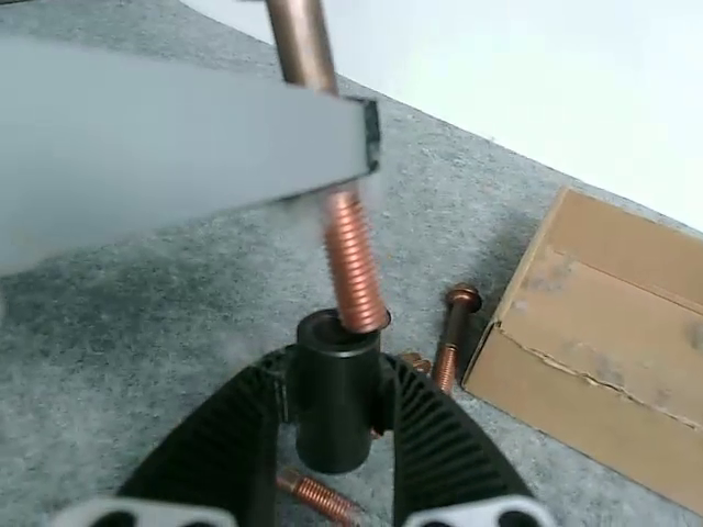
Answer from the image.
Report the point-to-point distance between the black sleeve at (x=335, y=389) and the spot at (x=489, y=145).
Answer:
44.5 cm.
Next, the distance between the spot at (x=52, y=502) and the spot at (x=221, y=316).
Answer:
11.0 cm.
From the spot at (x=668, y=488), how far is the spot at (x=275, y=148)?
Answer:
24.5 cm.
What depth would a depth sensor at the camera report for the black sleeve at (x=335, y=389)?
Answer:
11.0 cm.
From this vantage point, how far off is the spot at (x=100, y=460)?
Answer:
20.0 cm.
Range to the spot at (x=275, y=148)?
Answer:
8.0 cm.
I'd like the distance from the camera to the spot at (x=221, y=316).
Answer:
26.8 cm.
What's the z-distance of the spot at (x=489, y=145) from the camera?
Answer:
50.7 cm.
